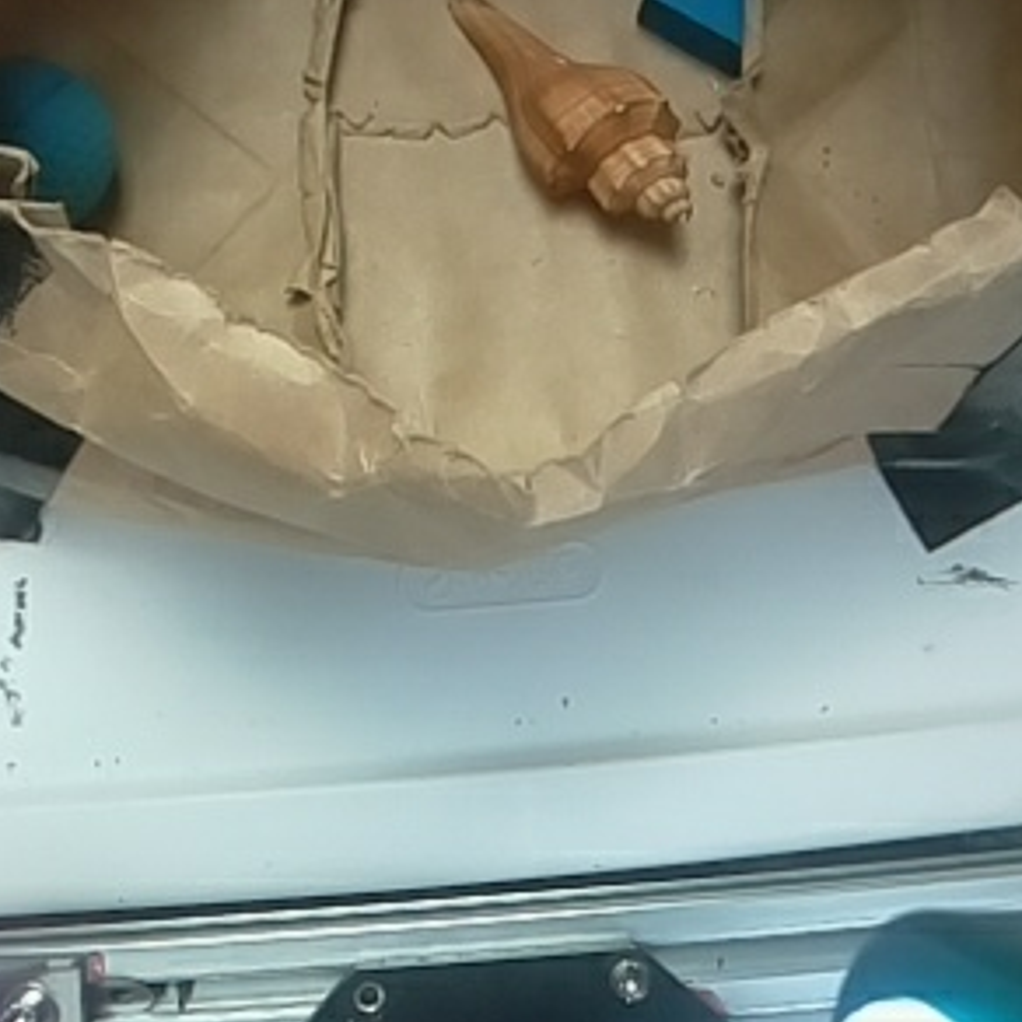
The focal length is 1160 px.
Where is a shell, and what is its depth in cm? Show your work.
Position in the image: (575, 110)
Opposite edges: (532, 178), (589, 65)
Size in pixels = sqrt((589 - 532)^2 + (178 - 65)^2) = 127 px
True size ≈ 2.9 cm
Distance from the camera = focal length * true size / size in pixels = 1160 * 2.9 / 127 = 26.5 cm
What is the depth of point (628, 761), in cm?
28.2
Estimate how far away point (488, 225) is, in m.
0.291
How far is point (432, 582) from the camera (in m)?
0.287
